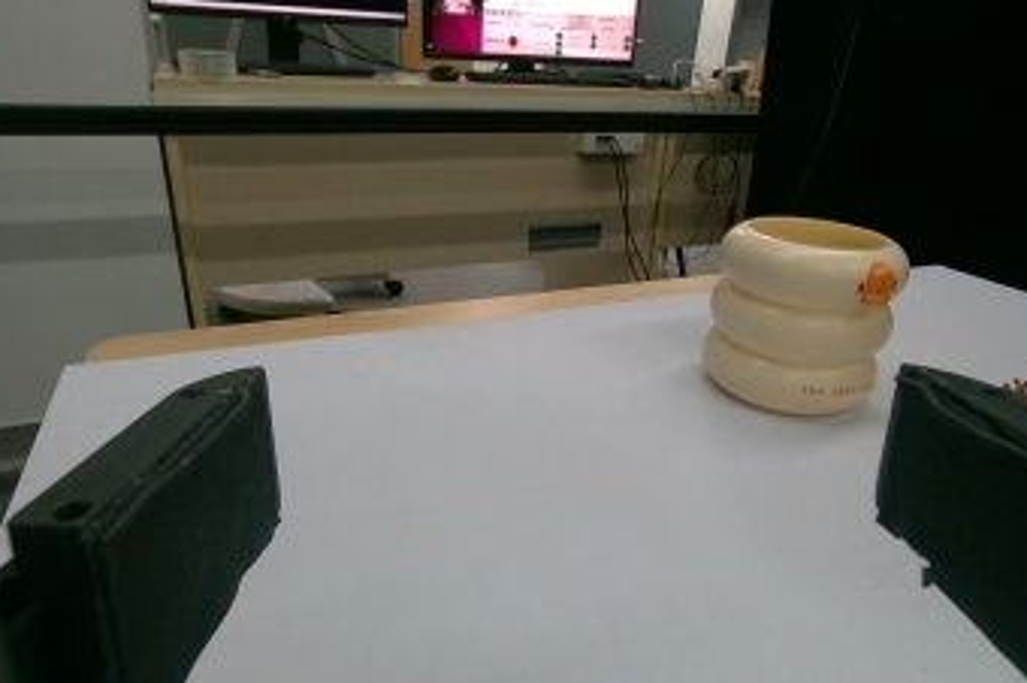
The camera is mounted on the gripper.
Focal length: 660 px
[request] To grasp the cup @ [814, 279], what opening width is needed?
[reply] 9.8 centimetres
